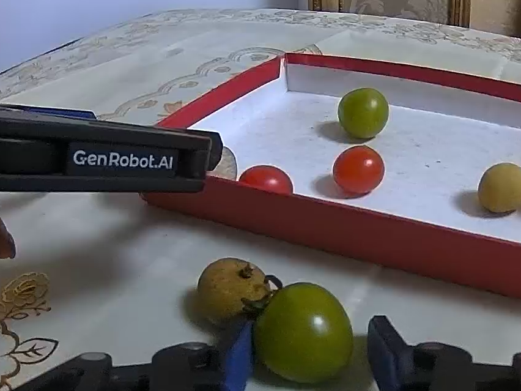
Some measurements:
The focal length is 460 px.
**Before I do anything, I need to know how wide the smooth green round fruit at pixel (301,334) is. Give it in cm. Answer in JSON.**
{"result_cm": 3.1}

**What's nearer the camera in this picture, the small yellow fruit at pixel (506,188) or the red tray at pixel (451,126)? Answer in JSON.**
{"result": "small yellow fruit"}

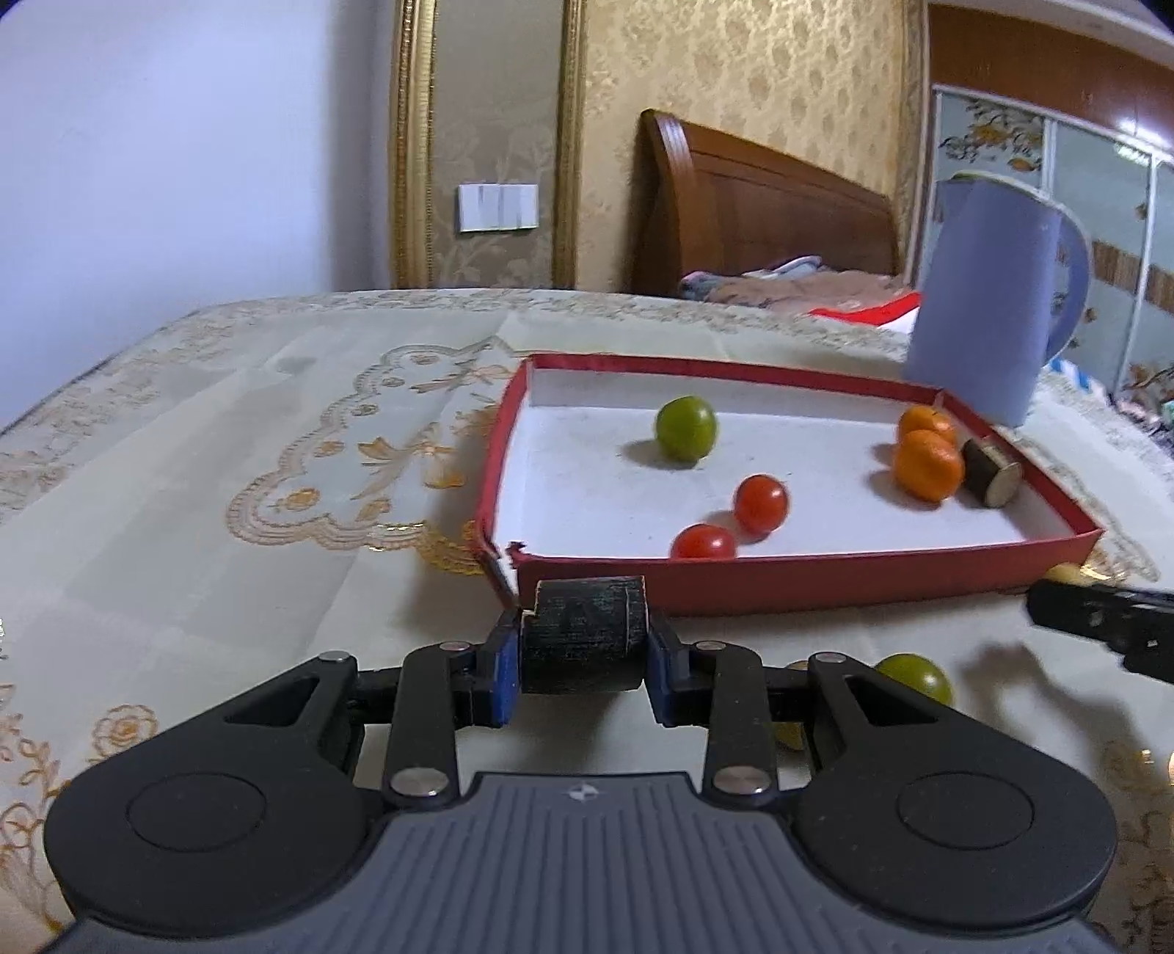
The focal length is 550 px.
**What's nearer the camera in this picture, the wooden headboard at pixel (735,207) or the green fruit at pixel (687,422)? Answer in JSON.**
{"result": "green fruit"}

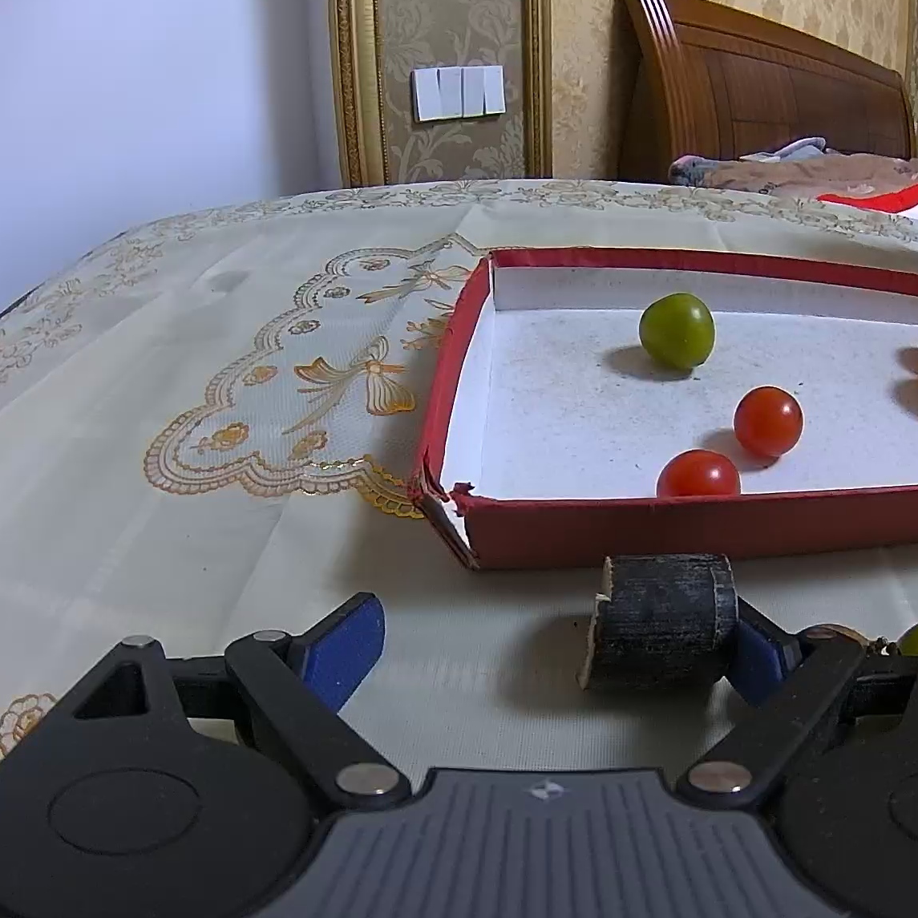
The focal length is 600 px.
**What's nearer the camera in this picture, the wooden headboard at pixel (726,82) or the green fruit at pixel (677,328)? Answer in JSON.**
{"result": "green fruit"}

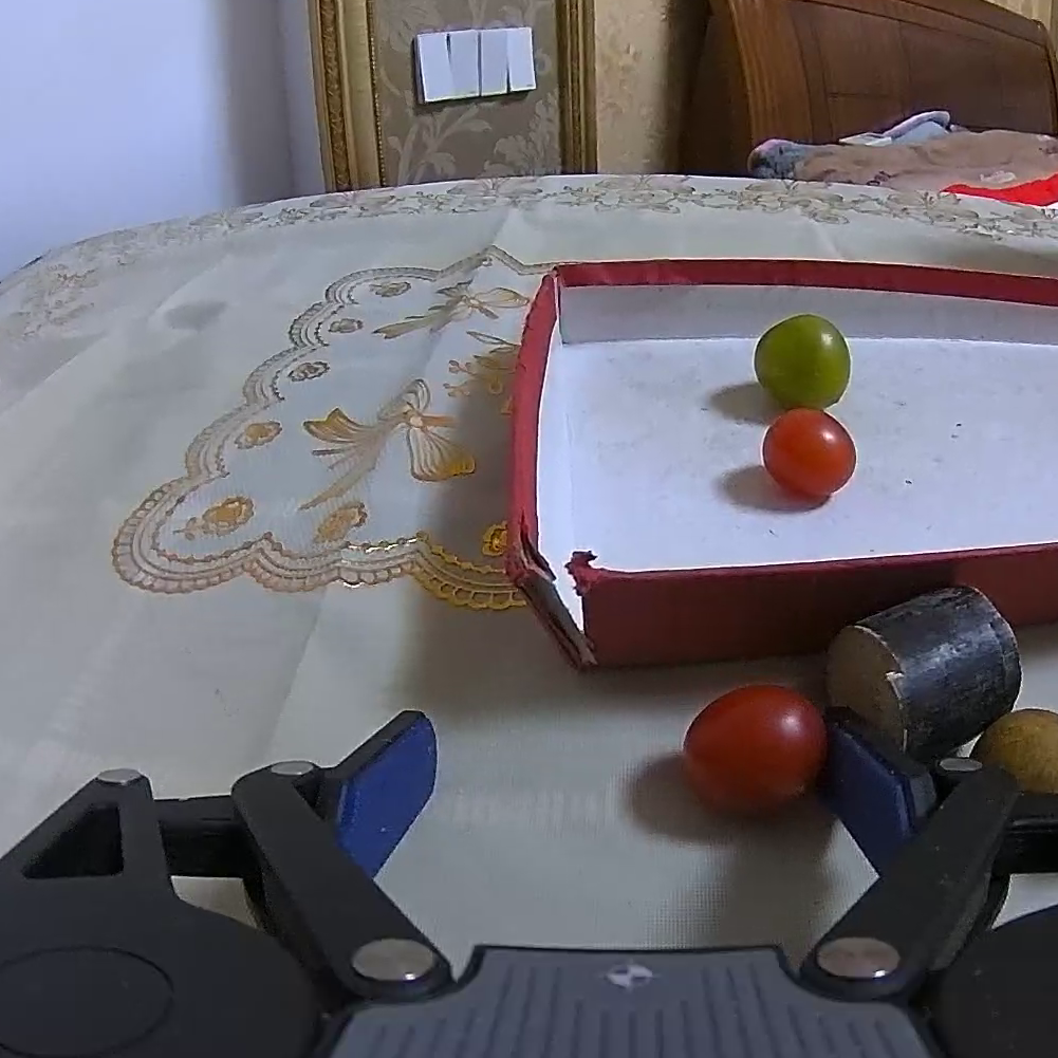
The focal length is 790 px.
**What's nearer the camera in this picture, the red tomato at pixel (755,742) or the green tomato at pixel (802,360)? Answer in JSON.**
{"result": "red tomato"}

